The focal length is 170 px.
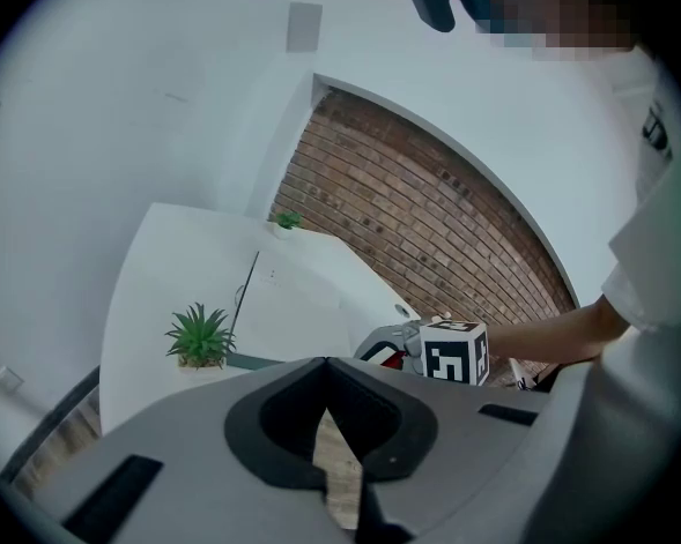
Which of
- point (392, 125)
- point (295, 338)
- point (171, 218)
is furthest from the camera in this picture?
point (392, 125)

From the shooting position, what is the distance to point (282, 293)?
13.27 inches

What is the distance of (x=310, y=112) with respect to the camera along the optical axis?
68.6cm

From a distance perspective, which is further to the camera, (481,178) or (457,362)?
(481,178)

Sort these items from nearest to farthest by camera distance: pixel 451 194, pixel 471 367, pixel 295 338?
pixel 471 367, pixel 295 338, pixel 451 194

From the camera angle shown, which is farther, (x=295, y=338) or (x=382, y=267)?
(x=382, y=267)

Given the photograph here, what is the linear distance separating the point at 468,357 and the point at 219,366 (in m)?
0.25

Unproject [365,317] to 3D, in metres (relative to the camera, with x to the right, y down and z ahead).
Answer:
(0.068, 0.120, 0.456)

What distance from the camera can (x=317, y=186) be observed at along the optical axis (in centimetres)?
84.1

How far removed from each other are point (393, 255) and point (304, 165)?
0.67 m

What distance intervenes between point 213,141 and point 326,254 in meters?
0.64

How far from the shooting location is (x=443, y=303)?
3.253ft

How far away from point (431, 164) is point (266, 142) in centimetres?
77.1

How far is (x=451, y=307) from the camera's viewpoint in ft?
3.26

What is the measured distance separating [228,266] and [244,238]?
0.480 feet

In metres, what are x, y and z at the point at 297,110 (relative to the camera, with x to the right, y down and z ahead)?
(-0.185, -0.741, 0.612)

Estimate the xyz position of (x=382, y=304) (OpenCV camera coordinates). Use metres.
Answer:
(0.137, 0.106, 0.564)

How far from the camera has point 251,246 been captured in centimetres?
43.2

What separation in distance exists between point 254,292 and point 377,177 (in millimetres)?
781

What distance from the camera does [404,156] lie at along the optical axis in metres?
0.73

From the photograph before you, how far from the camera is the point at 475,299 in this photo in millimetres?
952

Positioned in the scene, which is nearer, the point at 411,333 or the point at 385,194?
the point at 411,333

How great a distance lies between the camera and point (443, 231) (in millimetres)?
841
